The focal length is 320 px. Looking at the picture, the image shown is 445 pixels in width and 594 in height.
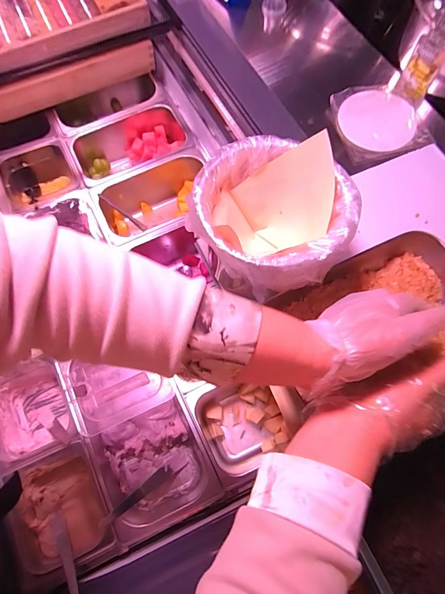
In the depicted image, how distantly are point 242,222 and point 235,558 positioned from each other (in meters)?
0.357

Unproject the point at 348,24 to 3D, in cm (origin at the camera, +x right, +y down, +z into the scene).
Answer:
(26.9, -58.6, 84.3)

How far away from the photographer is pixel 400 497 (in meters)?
0.314

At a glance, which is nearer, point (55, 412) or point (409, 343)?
point (409, 343)

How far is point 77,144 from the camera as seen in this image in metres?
0.778

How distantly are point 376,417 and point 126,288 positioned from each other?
0.696 ft

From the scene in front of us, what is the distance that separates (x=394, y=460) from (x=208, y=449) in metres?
0.264

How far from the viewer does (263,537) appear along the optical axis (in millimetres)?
204

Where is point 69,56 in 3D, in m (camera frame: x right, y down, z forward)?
(-0.290, -0.434, 0.644)

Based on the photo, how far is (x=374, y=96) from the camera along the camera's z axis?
60.7cm

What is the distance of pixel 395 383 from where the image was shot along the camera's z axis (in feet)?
0.864

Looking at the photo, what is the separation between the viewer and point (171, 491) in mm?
526

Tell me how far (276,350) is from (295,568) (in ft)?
0.468

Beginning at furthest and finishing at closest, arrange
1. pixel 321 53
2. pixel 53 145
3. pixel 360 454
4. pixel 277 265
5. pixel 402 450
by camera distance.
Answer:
pixel 321 53, pixel 53 145, pixel 277 265, pixel 402 450, pixel 360 454

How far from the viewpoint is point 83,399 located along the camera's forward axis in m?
0.502

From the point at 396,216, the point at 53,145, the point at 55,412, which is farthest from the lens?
the point at 53,145

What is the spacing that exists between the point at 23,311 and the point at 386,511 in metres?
0.371

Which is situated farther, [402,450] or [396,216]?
[396,216]

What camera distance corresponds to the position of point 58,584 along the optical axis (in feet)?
1.292

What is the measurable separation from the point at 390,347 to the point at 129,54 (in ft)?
2.857

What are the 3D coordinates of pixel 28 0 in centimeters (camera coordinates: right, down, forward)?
(-42.5, -62.2, 75.5)

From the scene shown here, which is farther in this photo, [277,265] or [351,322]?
[277,265]

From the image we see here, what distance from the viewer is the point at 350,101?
0.608m
